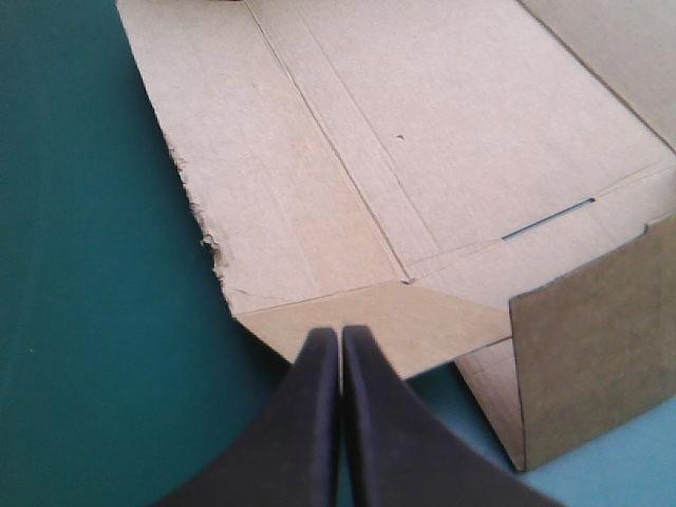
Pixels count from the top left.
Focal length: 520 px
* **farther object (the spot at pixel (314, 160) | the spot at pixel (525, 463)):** spot at pixel (314, 160)
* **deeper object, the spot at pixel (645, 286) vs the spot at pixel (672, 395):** spot at pixel (672, 395)
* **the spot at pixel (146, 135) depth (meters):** 0.352
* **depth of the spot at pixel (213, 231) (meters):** 0.268
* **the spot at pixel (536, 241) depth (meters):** 0.290
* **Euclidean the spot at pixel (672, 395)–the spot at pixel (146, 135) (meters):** 0.331
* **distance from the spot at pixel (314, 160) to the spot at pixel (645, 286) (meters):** 0.192
